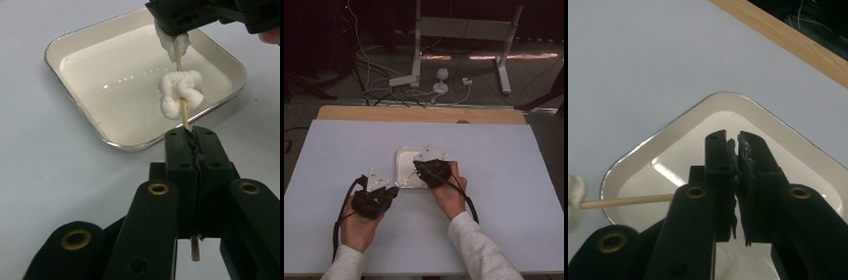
the thin wooden skewer located at x=182, y=111 z distance from camera (m) = 0.108
depth of the surface at x=110, y=66 (m) = 0.257
the surface at x=253, y=54 depth estimate (m) = 0.270
the surface at x=16, y=177 camera distance (m) = 0.196
depth order the white square tray located at x=86, y=88 vs the surface at x=271, y=12 - farther = white square tray located at x=86, y=88
the surface at x=95, y=86 camera depth (m) = 0.243
